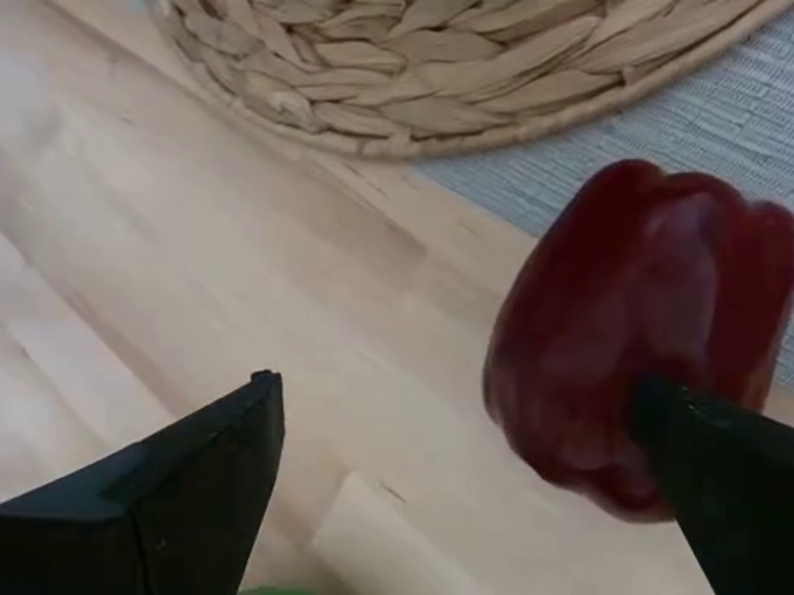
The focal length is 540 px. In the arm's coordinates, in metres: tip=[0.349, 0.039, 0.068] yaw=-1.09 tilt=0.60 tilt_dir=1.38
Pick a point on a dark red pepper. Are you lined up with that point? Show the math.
Dark red pepper: pixel (640, 347)
Spot straight below the gripper: (507, 379)
Error right in the picture ≈ 0.031 m
Error up in the picture ≈ 0.009 m
Picture right, in the arm's axes = (cos(yaw), sin(yaw)) = (cos(-1.09), sin(-1.09)) = (0.462, -0.887)
Picture up, in the arm's axes = (-sin(yaw), cos(yaw)) = (0.887, 0.462)
Move = error right · picture right + error up · picture up = 0.031 · (0.462, -0.887) + 0.009 · (0.887, 0.462) = (0.022, -0.023) m
Target = tip + move = (0.349, 0.039) + (0.022, -0.023) = (0.371, 0.016) m
Distance to move = √(0.022² + (-0.023)²) = 0.032 m
Lined up (within 0.02 m)? 0.032 ≥ 0.02, so no
